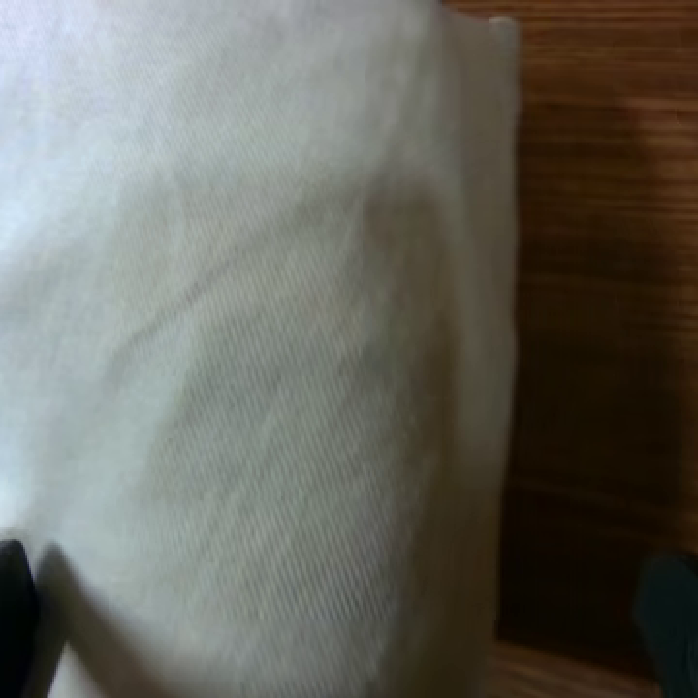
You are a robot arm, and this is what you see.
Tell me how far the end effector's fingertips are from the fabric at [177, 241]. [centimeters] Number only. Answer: 5.7
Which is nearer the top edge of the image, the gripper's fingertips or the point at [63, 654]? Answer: the gripper's fingertips
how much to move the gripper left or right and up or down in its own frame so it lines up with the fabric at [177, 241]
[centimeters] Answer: left by 2.6, up by 4.6
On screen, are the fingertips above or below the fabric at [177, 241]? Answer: below
